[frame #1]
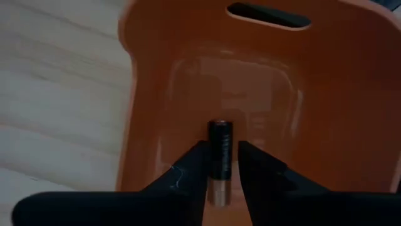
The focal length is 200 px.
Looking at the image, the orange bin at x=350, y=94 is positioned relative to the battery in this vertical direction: up.
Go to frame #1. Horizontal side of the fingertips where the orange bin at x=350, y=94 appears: right
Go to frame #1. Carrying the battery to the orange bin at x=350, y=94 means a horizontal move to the right in the frame.
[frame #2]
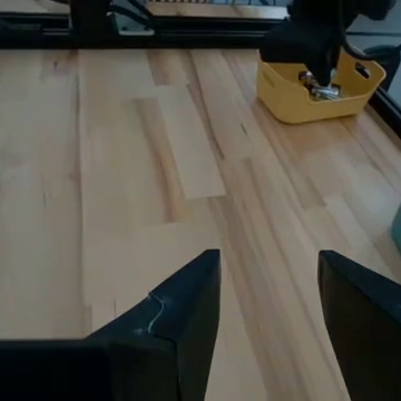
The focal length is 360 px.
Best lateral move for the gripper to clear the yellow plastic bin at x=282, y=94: left.
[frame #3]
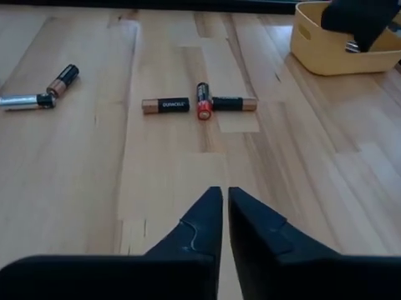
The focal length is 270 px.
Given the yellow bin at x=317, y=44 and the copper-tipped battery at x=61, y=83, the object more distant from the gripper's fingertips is the yellow bin.
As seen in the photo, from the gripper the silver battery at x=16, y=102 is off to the left.
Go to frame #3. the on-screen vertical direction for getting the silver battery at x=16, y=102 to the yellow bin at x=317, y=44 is up
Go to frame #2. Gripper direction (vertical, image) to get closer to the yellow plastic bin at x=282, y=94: up.
